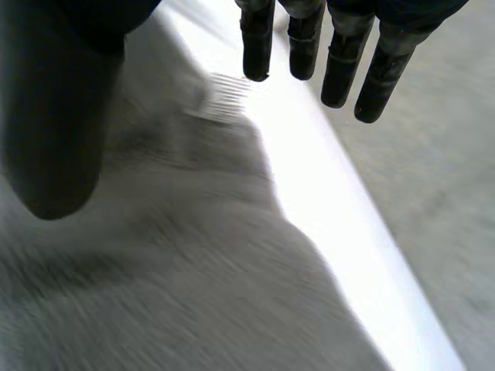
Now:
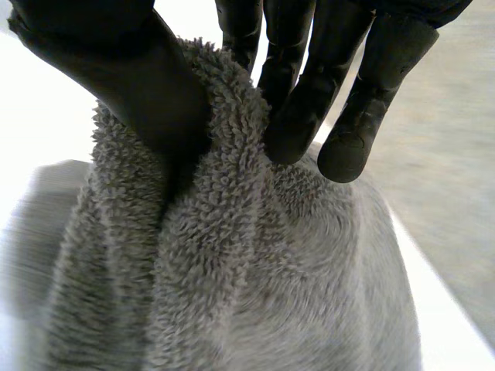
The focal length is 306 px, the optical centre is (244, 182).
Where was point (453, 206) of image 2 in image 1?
[400, 147]
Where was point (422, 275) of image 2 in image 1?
[365, 208]
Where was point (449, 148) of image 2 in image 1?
[406, 91]
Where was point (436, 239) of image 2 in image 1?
[381, 177]
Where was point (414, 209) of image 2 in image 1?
[365, 148]
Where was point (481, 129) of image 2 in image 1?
[437, 74]
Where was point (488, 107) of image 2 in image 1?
[447, 52]
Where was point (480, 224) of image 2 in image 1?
[421, 165]
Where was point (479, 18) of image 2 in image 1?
out of view
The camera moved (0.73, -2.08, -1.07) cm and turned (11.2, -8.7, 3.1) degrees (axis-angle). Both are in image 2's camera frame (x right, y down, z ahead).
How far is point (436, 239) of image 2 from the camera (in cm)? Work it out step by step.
Match in image 1: (381, 177)
Lens distortion: small
Without the rotation = (381, 177) rotated by (-11.2, 8.7, -3.1) degrees = (445, 230)
Parallax in x = 445 − 436 = 9 px, too small to triangulate
Depth by eye ≈ 58.2 cm
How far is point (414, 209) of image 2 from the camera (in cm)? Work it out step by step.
Match in image 1: (365, 148)
Lens distortion: small
Without the rotation = (365, 148) rotated by (-11.2, 8.7, -3.1) degrees = (421, 200)
Parallax in y = 200 − 209 = -9 px, too small to triangulate
Depth by eye ≈ 62.4 cm
